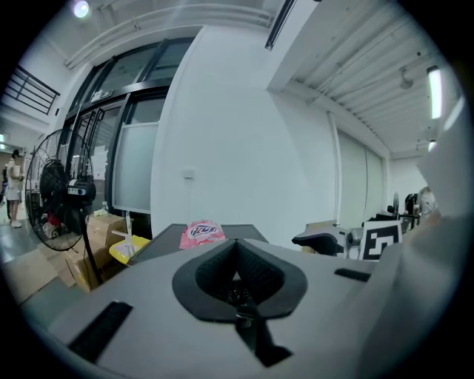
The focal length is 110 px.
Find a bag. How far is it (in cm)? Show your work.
Position in the image: (201, 232)
Edges: (180, 237), (221, 227)
Apparent span = sqrt((221 - 180)^2 + (237 - 227)^2) = 42 px
Actual span ≈ 21.6 cm
Distance = focal length * actual span / apparent span = 110 * 21.6 / 42 = 56.6 cm
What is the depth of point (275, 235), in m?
1.139
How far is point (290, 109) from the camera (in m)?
1.174
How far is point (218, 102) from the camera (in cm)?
102.1
